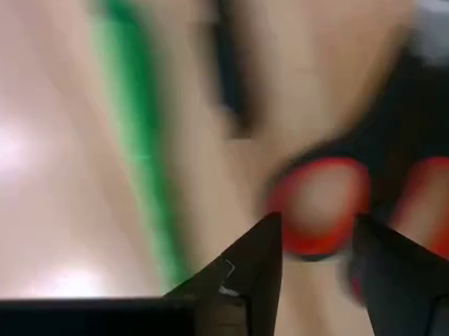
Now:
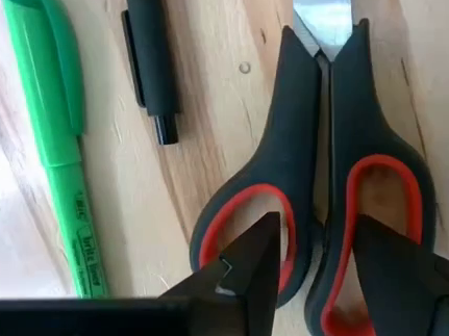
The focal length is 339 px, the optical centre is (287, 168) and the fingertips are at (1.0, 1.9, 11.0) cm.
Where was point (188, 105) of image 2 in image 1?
[255, 101]
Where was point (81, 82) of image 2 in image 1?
[163, 83]
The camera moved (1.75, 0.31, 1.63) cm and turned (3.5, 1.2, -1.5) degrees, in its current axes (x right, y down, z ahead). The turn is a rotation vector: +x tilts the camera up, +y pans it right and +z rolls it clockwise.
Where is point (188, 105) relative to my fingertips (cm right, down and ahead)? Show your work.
In image 1: (255, 101)
Lens distortion: small
With the camera's turn undone = (255, 101) rotated by (-3.5, -1.2, 1.5) degrees = (250, 121)
Parallax in x = 250 - 188 = 62 px
Pixels from centre = 250 - 287 = -37 px
Depth = (focal length × move right - pixels from centre × move ahead) / parallax = (339 × 1.75 - (-37) × 1.63) / 62 = (593.25 - (-60.31)) / 62 = 653.56 / 62 = 10.5 cm
Right of the camera = (x - centre x) × depth / focal length = (188 - 287) × 10.5 / 339 = -3.1 cm
Down from the camera = (y - centre y) × depth / focal length = (105 - 168) × 10.5 / 339 = -2.0 cm
From the fingertips = (right, down, depth) - fingertips = (-3.1, -2.0, 10.5) - (1.0, 1.9, 11.0) = (-4.1, -3.9, -0.5) cm
Between the fingers? no
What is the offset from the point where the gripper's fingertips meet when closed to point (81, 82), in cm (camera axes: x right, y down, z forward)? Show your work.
In image 1: (163, 83)
Lens distortion: small
With the camera's turn undone = (163, 83) rotated by (-3.5, -1.2, 1.5) degrees = (159, 101)
Parallax in x = 159 - 81 = 78 px
Pixels from centre = 159 - 287 = -128 px
Depth = (focal length × move right - pixels from centre × move ahead) / parallax = (339 × 1.75 - (-128) × 1.63) / 78 = (593.25 - (-208.64)) / 78 = 801.89 / 78 = 10.3 cm
Right of the camera = (x - centre x) × depth / focal length = (81 - 287) × 10.3 / 339 = -6.3 cm
Down from the camera = (y - centre y) × depth / focal length = (82 - 168) × 10.3 / 339 = -2.6 cm
From the fingertips = (right, down, depth) - fingertips = (-6.3, -2.6, 10.3) - (1.0, 1.9, 11.0) = (-7.3, -4.5, -0.7) cm
Between the fingers? no
